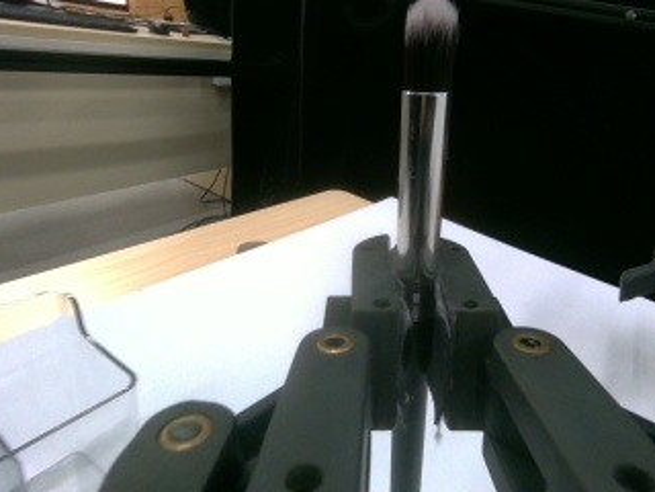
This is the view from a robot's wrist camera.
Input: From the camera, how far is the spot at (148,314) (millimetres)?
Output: 353 millimetres
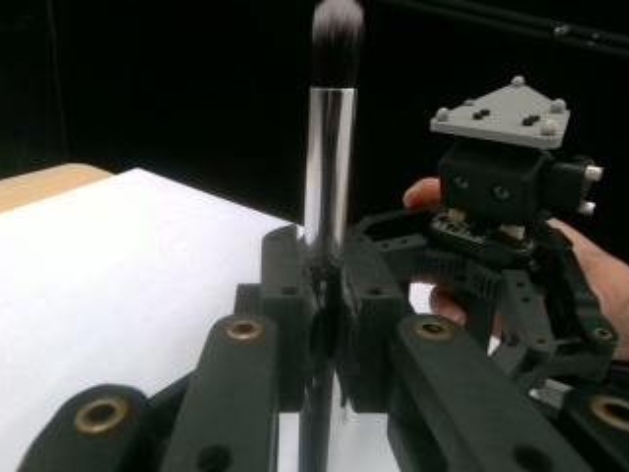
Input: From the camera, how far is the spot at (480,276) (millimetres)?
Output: 213 millimetres
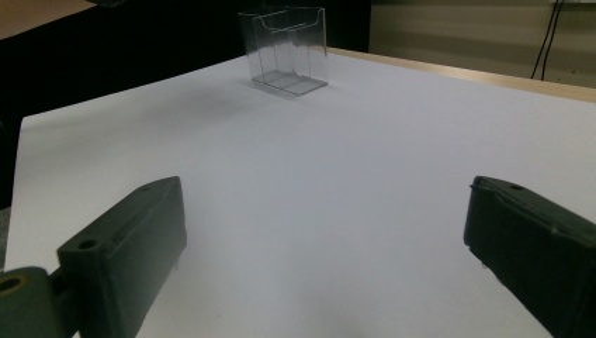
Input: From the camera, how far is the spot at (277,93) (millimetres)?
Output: 433 millimetres
